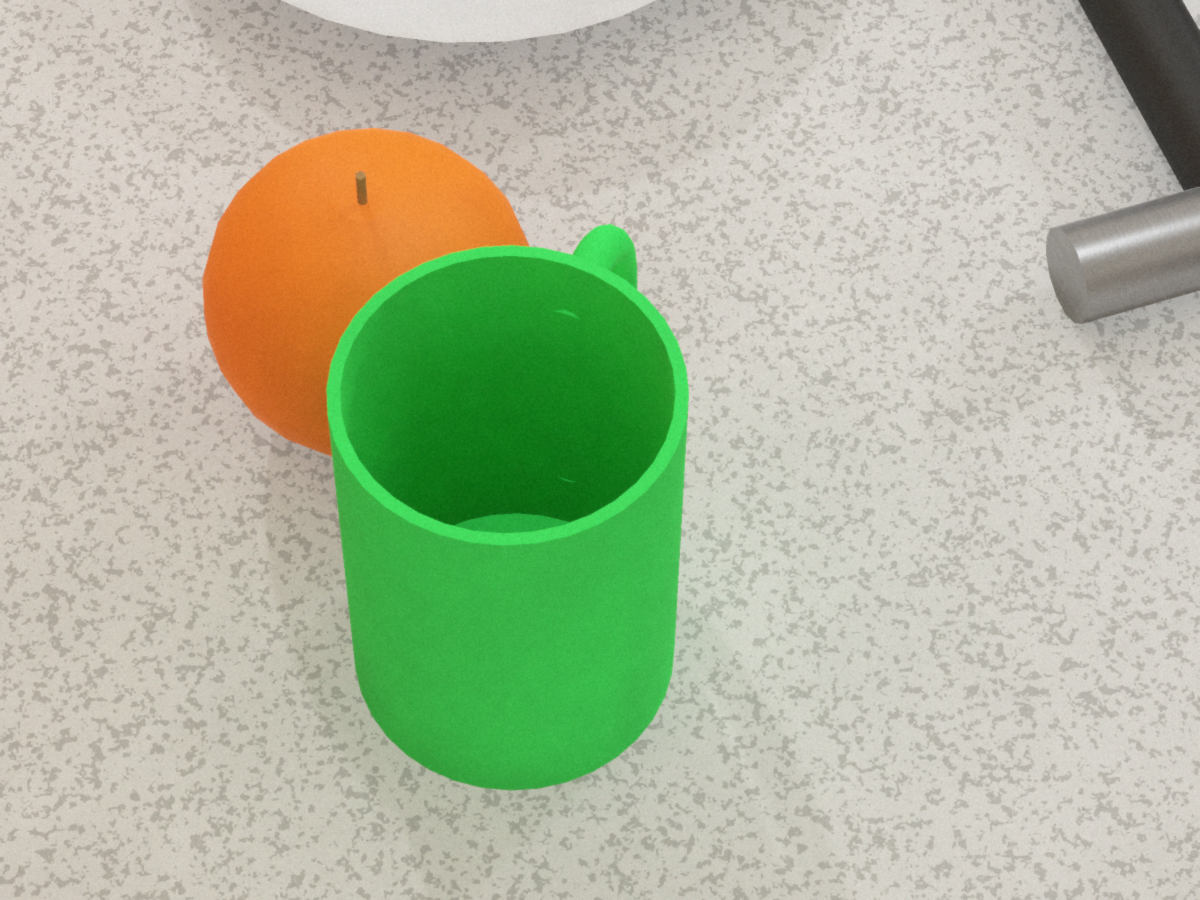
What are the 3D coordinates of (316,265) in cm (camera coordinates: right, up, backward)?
(-6.8, 4.4, -78.6)

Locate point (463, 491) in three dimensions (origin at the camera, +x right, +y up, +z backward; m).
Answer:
(-0.034, -0.010, -0.817)

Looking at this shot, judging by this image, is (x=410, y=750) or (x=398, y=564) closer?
(x=398, y=564)

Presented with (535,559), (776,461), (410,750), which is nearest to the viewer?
(535,559)

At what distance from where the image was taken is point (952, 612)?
32.31 inches

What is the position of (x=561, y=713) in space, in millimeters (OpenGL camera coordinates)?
(-9, -62, -763)

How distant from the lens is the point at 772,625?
81.8cm

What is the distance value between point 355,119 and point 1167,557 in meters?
0.255

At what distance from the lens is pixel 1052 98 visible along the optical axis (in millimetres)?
912

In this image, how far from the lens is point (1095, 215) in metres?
0.865

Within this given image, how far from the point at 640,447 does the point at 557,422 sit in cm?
2.7

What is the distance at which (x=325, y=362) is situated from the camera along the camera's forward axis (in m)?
0.788

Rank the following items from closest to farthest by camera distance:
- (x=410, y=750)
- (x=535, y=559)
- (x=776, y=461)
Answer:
(x=535, y=559)
(x=410, y=750)
(x=776, y=461)

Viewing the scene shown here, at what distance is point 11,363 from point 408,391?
14.4 centimetres

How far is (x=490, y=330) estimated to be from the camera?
2.502 feet

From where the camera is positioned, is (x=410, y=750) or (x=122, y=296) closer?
(x=410, y=750)

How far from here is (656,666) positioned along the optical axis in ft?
2.565

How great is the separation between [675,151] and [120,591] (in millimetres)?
201

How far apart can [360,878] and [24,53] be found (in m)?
0.276

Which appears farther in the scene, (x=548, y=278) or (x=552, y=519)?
(x=552, y=519)

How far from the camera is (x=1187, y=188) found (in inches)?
34.58

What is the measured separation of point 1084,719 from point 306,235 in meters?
0.225

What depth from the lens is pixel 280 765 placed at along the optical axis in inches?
31.31
